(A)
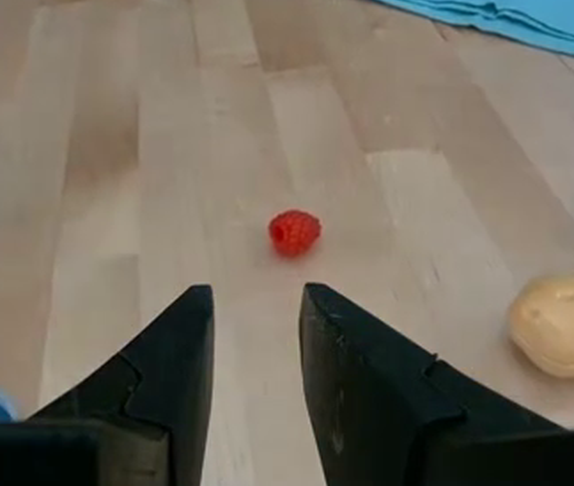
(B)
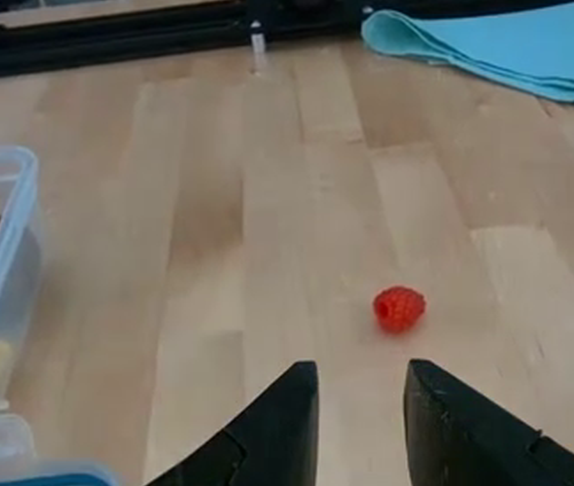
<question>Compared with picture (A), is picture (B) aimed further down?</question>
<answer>No</answer>
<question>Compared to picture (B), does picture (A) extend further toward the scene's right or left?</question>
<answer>Right</answer>
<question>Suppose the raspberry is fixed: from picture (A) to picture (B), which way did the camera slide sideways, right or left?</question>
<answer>Left</answer>
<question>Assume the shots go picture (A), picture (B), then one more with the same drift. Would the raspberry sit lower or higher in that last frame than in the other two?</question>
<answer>Lower</answer>
